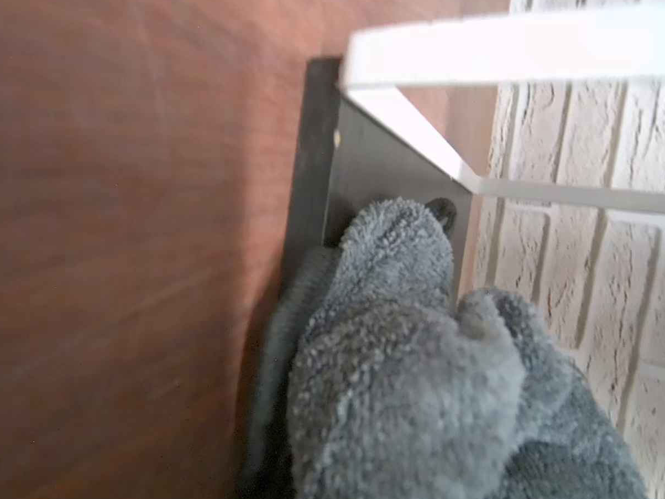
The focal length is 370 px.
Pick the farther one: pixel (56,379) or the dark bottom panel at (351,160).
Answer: dark bottom panel at (351,160)
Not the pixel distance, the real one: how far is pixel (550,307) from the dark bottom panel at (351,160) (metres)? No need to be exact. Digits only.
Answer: 0.39
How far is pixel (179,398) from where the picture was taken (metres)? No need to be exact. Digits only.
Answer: 0.07
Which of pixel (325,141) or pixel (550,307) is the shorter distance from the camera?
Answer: pixel (325,141)
